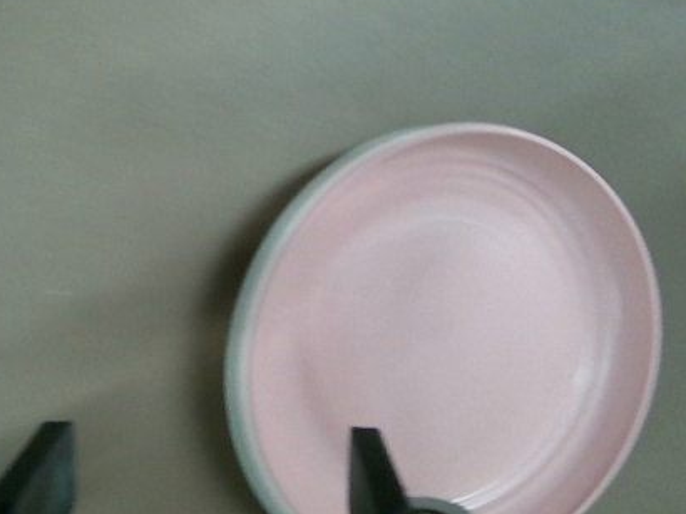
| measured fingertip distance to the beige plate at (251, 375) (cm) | 9 |
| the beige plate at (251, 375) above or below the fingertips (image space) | above |
